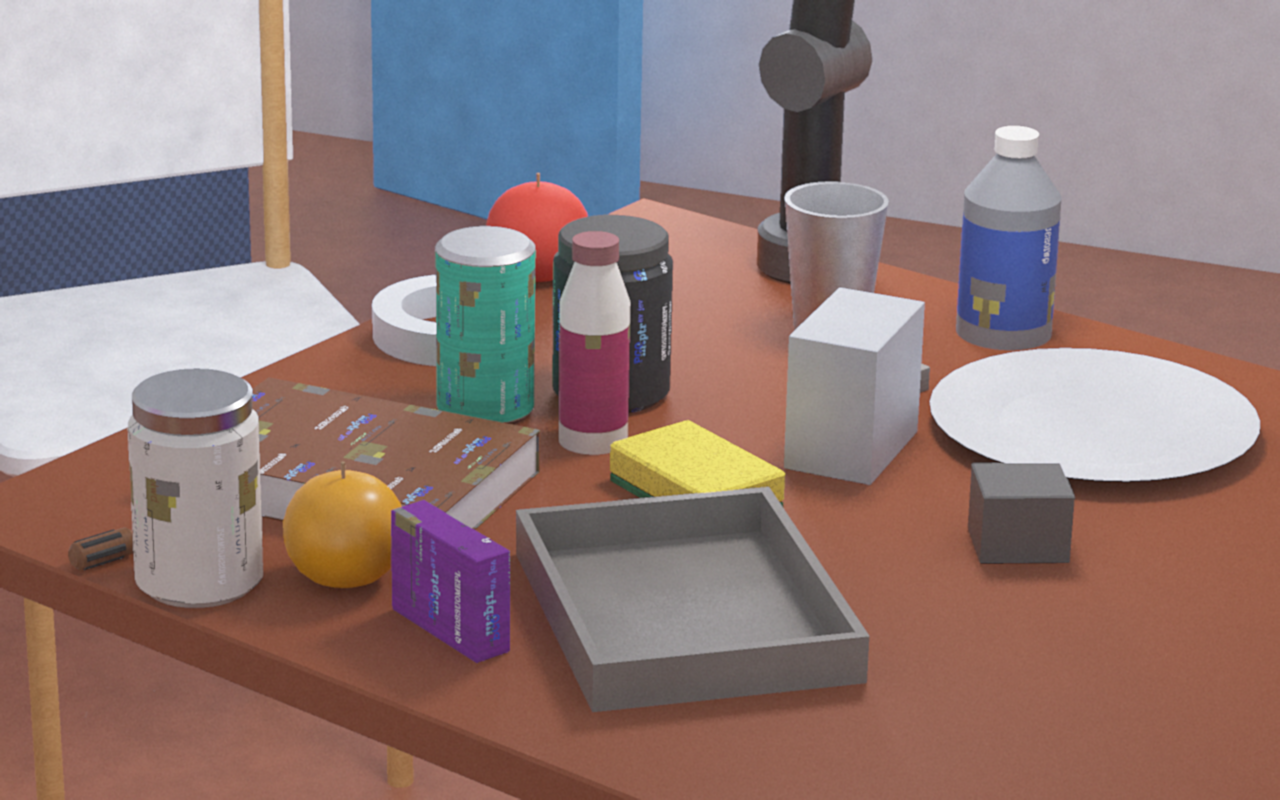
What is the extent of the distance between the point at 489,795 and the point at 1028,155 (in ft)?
4.579

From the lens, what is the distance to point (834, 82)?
233.8 centimetres

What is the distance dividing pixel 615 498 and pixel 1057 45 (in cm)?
298.9

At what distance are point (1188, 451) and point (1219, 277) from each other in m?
2.834

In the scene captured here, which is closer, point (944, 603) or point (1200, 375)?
point (944, 603)

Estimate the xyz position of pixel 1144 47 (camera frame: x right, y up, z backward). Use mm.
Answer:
(762, 533, -4856)

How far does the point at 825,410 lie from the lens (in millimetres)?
2069

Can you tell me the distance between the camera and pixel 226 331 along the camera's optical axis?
341.4 centimetres

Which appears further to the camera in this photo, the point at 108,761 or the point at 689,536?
the point at 108,761

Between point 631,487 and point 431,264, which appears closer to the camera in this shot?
point 631,487

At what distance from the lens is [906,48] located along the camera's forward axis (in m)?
4.994

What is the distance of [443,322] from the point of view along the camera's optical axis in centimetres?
212.8

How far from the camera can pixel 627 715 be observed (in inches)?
70.51

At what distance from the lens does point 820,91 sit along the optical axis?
7.646 ft

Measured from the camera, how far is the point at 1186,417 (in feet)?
7.127

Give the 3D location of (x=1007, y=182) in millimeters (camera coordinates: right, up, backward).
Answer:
(258, 153, -2253)

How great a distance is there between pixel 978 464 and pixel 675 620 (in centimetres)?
23.6
